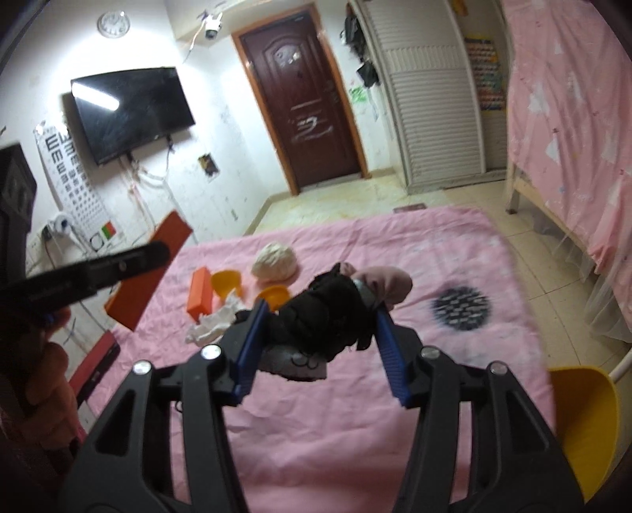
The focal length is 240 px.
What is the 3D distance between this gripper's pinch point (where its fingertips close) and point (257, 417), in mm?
111

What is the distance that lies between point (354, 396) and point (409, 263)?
148mm

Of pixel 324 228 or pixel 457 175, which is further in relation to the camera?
pixel 457 175

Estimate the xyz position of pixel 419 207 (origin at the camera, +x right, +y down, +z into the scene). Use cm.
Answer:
(78.0, -32.8, 178.8)

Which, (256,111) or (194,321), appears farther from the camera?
(256,111)

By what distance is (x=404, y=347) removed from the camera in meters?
0.080

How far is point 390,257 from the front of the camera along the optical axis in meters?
0.261

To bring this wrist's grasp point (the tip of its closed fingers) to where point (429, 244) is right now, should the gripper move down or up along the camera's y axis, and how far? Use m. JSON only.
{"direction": "up", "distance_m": 0.041}

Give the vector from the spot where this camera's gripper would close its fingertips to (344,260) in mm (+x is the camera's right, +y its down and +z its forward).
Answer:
(27, -23, 153)

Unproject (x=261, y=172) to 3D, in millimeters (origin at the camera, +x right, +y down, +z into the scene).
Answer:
(-672, -878, 2637)

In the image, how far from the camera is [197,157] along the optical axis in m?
1.630

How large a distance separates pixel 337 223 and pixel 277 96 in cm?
249.5

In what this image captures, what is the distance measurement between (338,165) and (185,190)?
5.503 ft

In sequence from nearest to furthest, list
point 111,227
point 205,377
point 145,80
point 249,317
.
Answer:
point 205,377
point 249,317
point 111,227
point 145,80

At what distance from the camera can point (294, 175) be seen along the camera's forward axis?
8.796ft

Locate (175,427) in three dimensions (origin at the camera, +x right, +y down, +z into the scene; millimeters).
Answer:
(-135, 167, 150)

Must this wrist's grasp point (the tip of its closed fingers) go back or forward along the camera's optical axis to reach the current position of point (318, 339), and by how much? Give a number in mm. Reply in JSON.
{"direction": "back", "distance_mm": 30}

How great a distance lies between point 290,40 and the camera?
182.6 cm

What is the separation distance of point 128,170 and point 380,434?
151.5cm

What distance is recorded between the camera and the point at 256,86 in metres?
2.062

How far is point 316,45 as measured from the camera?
185.7 centimetres

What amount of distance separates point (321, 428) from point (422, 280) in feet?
0.526

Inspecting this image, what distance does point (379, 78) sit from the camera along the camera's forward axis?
4.792 feet

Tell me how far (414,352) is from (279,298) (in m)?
0.188

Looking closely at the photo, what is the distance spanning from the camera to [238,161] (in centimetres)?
225.6

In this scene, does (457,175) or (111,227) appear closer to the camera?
(111,227)

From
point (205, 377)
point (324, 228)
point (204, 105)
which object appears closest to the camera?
point (205, 377)
